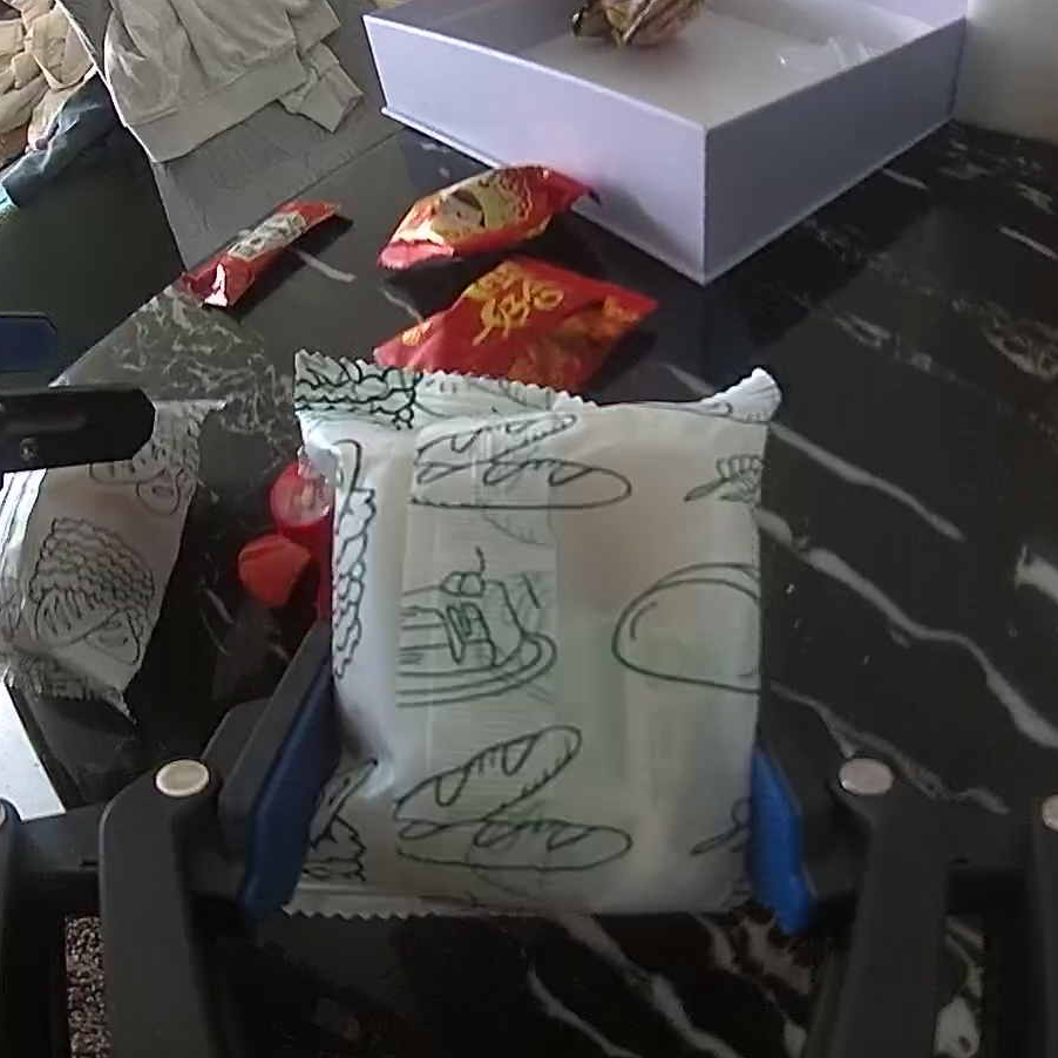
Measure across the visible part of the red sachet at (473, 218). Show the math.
Actual span ≈ 7.5 cm
Edge pixels: (383, 250), (576, 182)
Span in the image = √((576 - 383)² + (250 - 182)²) = 205 px
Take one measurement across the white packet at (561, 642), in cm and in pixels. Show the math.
Actual span ≈ 5.8 cm
Edge pixels: (333, 634), (759, 650)
Span in the image = √((759 - 333)² + (650 - 634)²) = 426 px
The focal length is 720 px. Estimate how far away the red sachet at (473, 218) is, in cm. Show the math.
Distance from the camera = focal length × actual span / span in the image = 720 × 7.5 / 205 = 26.3 cm
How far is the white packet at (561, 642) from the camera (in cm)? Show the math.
Distance from the camera = focal length × actual span / span in the image = 720 × 5.8 / 426 = 9.8 cm
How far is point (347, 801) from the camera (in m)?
0.086
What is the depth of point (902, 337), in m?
0.208
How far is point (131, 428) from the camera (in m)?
0.158
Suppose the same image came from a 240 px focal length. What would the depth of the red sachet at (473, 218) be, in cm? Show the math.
Distance from the camera = focal length × actual span / span in the image = 240 × 7.5 / 205 = 8.8 cm
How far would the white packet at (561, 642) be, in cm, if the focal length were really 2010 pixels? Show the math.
Distance from the camera = focal length × actual span / span in the image = 2010 × 5.8 / 426 = 27.4 cm
